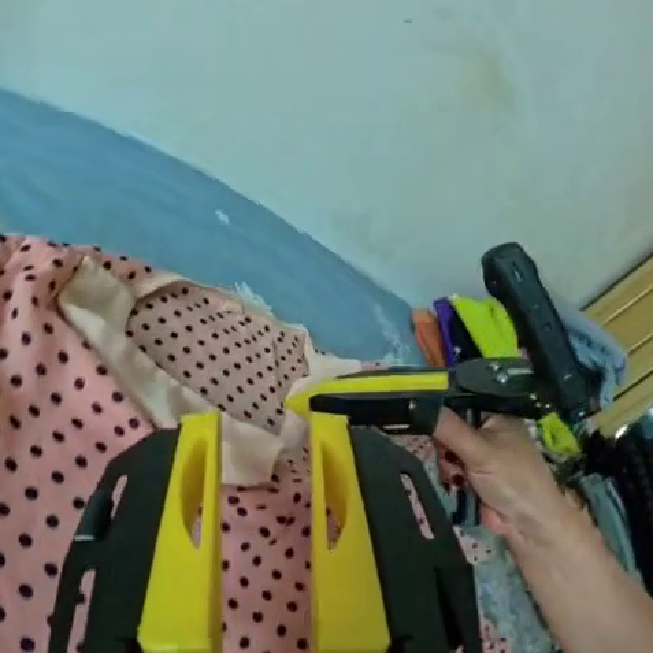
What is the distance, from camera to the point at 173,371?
0.328m

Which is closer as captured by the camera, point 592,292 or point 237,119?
point 237,119

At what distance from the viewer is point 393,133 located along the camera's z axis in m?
0.853

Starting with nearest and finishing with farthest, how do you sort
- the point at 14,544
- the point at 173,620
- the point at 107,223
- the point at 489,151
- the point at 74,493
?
the point at 173,620 < the point at 14,544 < the point at 74,493 < the point at 107,223 < the point at 489,151

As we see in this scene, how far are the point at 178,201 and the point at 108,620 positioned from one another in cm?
60.4

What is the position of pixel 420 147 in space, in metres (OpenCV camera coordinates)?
(0.232, -0.438, 0.899)

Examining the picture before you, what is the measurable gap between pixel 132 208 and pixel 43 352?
30.5 cm

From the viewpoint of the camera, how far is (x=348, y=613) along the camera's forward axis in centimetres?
5.8

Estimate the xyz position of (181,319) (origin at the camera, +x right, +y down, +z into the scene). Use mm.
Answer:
(-146, -11, 378)

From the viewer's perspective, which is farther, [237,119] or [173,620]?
[237,119]

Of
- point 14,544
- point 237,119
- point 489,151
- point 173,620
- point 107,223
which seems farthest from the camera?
point 489,151

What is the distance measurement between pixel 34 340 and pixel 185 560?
0.227 meters

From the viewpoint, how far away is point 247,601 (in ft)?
0.698

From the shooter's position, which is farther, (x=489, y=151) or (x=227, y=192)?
(x=489, y=151)

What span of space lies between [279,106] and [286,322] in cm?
47.0

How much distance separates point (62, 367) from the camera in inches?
8.92

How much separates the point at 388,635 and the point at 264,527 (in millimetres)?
244

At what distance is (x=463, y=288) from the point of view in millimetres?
1365

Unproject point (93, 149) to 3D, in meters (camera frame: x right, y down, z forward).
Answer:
(-0.331, -0.290, 0.499)

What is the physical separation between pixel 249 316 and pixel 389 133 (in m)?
0.614

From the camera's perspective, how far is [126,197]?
470 millimetres

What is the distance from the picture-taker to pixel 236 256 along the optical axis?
22.74 inches

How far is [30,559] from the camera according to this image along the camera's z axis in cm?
13.9
